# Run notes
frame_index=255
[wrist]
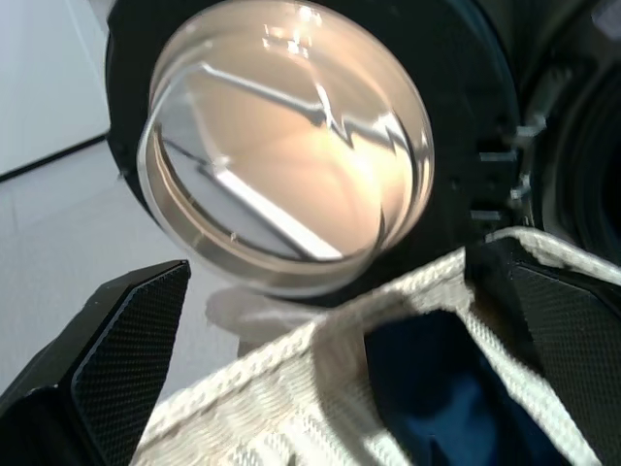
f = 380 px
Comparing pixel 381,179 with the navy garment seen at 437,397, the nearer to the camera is the navy garment seen at 437,397.
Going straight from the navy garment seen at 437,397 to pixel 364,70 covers 24.6 cm.
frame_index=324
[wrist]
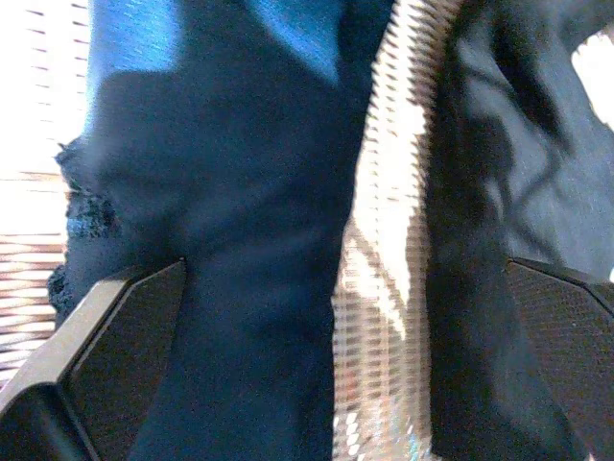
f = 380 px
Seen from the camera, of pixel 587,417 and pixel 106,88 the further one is pixel 106,88.
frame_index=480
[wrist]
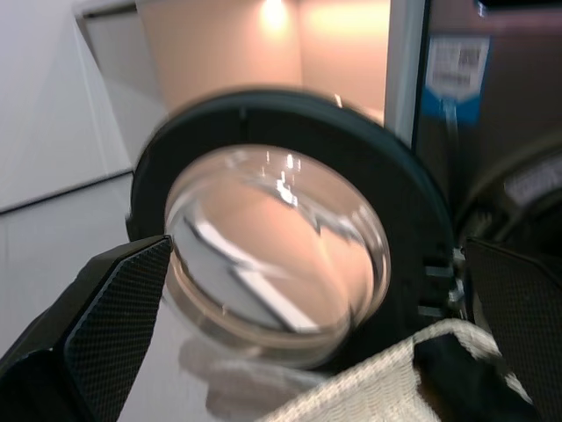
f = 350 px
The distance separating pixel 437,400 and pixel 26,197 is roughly 157.7 cm.
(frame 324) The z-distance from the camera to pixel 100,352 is 6.6 cm.
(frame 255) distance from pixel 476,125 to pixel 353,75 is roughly 10.7 cm
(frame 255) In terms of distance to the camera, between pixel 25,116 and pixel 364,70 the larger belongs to pixel 25,116.
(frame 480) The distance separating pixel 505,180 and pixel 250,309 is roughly 30.3 cm.
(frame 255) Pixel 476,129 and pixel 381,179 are 8.5 cm apart.
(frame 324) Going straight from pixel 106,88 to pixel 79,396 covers 8.0 cm.
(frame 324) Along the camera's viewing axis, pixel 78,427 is 6.0 cm out.
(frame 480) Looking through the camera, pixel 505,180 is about 32.1 cm away.
